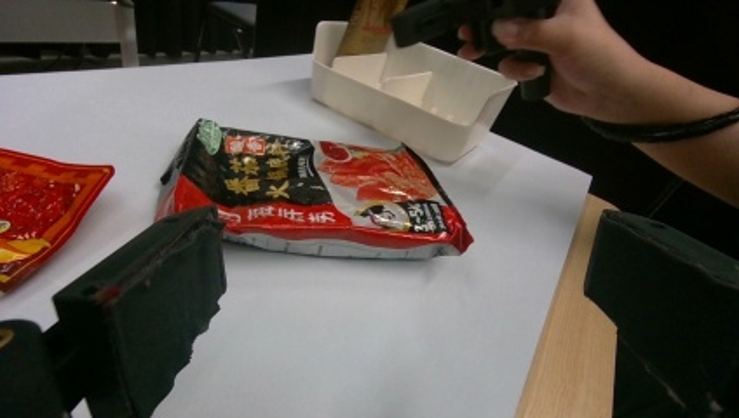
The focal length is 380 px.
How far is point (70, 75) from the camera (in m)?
0.381
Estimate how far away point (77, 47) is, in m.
1.805
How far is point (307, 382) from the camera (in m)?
0.184
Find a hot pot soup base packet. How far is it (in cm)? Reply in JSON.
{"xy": [314, 197], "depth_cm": 27.5}
